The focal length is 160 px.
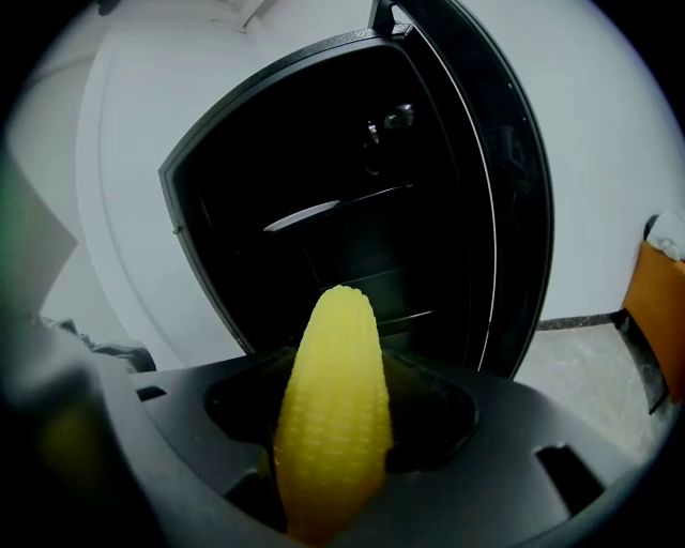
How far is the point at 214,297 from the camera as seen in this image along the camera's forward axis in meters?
0.203

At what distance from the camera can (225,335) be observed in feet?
1.709

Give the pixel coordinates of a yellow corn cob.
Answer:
(333, 411)

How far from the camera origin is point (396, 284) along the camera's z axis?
0.480 m

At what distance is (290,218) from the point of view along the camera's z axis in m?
0.286

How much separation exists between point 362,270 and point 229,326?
1.213 ft

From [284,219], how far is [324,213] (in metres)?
0.095

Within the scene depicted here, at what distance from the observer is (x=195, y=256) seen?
0.181m

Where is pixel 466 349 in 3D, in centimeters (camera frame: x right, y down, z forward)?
(17.3, 10.9, 18.4)

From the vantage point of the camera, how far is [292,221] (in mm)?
281

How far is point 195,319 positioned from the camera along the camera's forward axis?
1.444 feet

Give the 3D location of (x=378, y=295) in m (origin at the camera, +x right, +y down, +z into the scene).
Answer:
(0.111, 0.075, 0.506)

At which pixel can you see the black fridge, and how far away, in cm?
(343, 226), 44.7 cm

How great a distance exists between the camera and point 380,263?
469 millimetres
